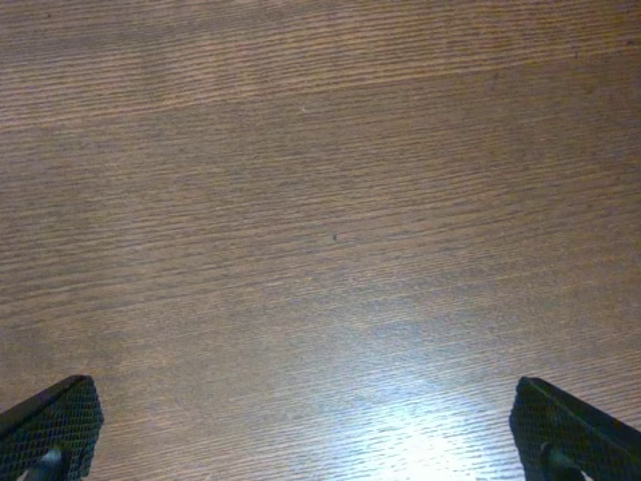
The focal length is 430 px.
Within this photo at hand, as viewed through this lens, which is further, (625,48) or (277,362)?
(625,48)

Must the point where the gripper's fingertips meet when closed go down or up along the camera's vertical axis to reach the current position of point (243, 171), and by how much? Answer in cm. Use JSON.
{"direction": "up", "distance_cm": 7.3}

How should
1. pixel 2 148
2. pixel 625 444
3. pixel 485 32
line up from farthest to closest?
pixel 485 32 → pixel 2 148 → pixel 625 444

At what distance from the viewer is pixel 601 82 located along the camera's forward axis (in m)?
0.280

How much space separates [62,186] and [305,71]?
14.8 cm

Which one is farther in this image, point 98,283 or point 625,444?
point 98,283

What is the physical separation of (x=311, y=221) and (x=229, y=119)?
2.90 inches

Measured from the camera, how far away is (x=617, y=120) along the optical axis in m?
0.284

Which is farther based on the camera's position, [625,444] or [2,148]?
[2,148]

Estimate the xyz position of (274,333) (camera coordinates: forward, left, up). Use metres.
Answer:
(0.250, 0.027, -0.054)

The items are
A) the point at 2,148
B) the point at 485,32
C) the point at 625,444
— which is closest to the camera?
the point at 625,444

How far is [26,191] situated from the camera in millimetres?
222

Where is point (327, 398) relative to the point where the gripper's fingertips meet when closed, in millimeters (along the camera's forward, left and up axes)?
(162, -9, -59)

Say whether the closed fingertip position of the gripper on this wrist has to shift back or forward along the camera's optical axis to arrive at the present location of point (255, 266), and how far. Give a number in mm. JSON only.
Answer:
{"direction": "forward", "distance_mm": 151}

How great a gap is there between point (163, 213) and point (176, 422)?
11.9cm

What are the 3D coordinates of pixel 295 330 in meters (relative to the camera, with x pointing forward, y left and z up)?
(0.252, 0.015, -0.052)

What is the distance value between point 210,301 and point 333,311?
0.071m

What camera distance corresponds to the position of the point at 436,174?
0.863 feet

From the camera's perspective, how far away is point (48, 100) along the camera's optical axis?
8.76 inches

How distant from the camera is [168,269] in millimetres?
238

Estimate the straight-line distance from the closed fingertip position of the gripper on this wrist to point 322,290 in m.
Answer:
0.159

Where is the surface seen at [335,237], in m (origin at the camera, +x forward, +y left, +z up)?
(0.254, -0.009, 0.002)

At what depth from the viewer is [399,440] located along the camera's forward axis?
0.874 ft

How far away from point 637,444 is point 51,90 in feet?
0.886

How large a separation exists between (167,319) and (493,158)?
21.6 centimetres

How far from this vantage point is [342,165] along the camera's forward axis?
0.829 feet

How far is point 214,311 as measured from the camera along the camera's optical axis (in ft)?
0.797
